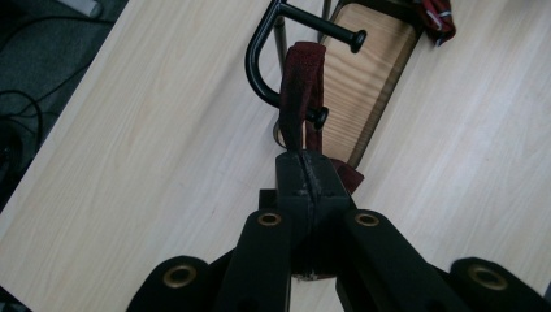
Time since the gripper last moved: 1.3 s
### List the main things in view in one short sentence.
I can see a black gripper, dark red fabric, a curved black metal hook, a wooden panel with a dark edge, a pale wood-grain tabletop and some dark cables.

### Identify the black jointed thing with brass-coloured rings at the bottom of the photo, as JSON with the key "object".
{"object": "robot gripper"}

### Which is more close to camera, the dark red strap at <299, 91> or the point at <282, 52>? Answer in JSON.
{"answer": "dark red strap at <299, 91>"}

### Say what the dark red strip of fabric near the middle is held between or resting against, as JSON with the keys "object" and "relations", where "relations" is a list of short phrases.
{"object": "dark red fabric strip", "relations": ["at the tips of the black gripper", "next to the curved black metal hook"]}

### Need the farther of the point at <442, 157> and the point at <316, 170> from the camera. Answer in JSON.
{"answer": "point at <442, 157>"}

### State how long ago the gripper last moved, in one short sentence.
The gripper last moved 1.3 s ago.

